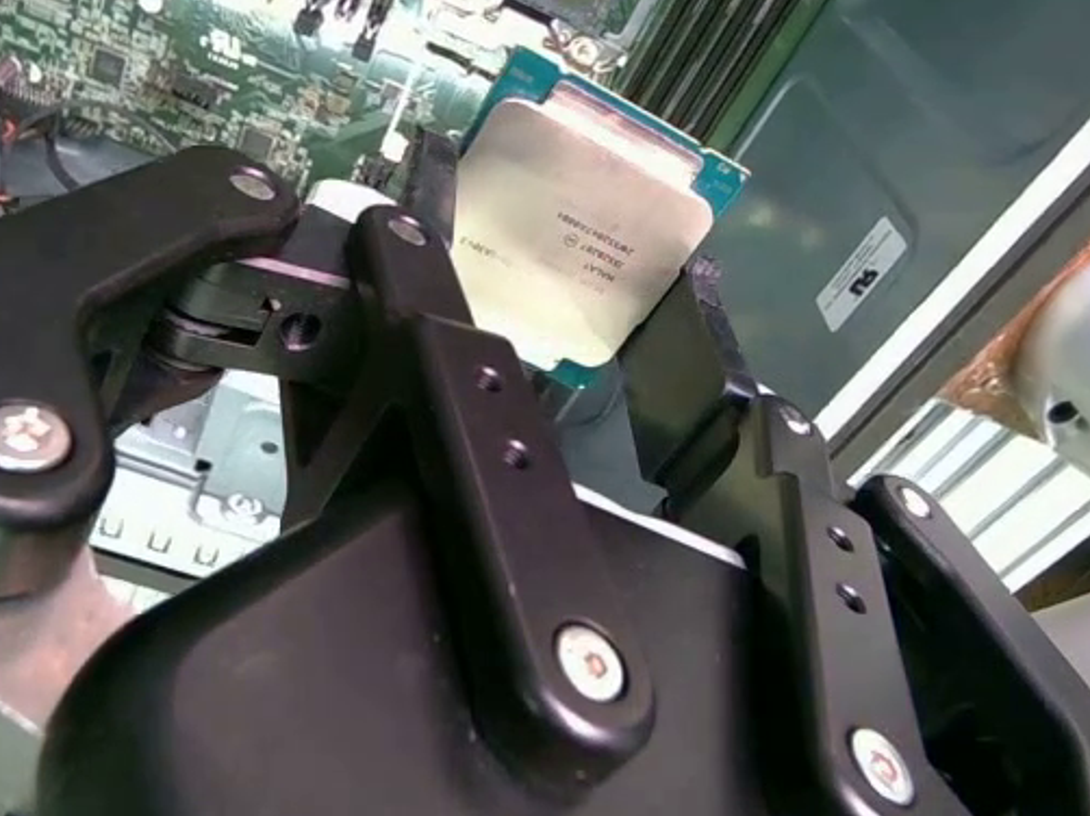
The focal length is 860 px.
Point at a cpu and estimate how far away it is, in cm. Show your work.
Location: (593, 215)
Edges: (458, 162), (669, 284)
Apparent span = √((669 - 458)² + (284 - 162)²) = 244 px
Actual span ≈ 4.1 cm
Depth = focal length × actual span / apparent span = 860 × 4.1 / 244 = 14.5 cm
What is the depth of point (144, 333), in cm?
9.5
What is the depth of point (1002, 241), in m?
0.171
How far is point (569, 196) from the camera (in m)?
0.141
